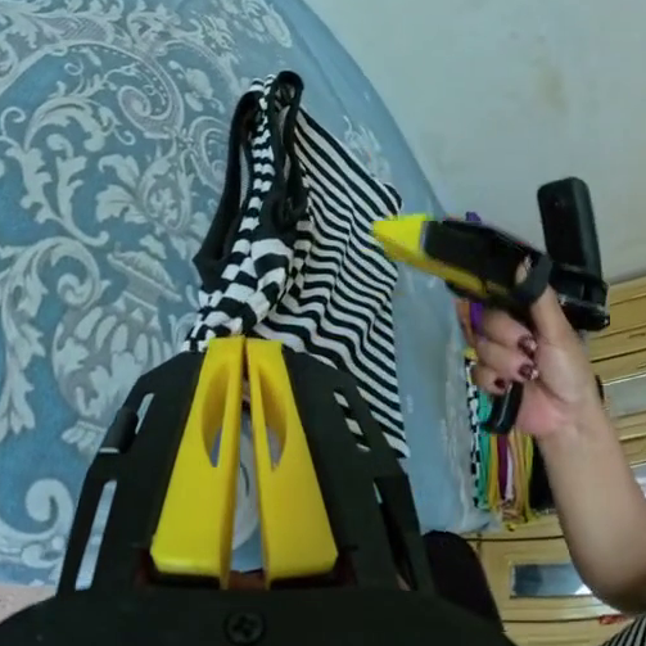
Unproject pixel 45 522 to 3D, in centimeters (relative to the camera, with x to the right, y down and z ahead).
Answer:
(-13.3, 9.9, 12.4)

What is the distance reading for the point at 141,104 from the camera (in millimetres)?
261

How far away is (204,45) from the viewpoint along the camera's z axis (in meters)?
0.375

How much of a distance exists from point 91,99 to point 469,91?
1336 millimetres

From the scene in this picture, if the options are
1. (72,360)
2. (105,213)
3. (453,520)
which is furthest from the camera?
(453,520)

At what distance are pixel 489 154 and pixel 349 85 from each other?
2.609ft

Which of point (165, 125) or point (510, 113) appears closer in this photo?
point (165, 125)

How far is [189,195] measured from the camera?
0.939 feet

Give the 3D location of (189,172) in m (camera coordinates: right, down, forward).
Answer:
(-0.114, -0.137, 0.293)

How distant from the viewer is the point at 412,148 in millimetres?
1363

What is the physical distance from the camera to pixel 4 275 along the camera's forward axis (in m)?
0.141

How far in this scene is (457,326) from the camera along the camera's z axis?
3.892 ft

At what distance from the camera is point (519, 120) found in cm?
120.8

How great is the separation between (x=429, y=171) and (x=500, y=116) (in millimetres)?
383

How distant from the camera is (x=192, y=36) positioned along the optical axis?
0.356m

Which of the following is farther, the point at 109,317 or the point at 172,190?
the point at 172,190

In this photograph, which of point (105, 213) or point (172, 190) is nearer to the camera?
point (105, 213)

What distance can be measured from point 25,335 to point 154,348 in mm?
86

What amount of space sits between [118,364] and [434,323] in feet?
2.755

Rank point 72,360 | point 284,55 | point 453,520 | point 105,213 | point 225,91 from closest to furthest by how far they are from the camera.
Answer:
point 72,360, point 105,213, point 225,91, point 284,55, point 453,520

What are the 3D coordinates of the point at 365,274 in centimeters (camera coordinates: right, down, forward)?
(6.1, -6.9, 51.8)

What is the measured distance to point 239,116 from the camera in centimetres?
35.1

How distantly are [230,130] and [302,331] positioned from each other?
0.227m
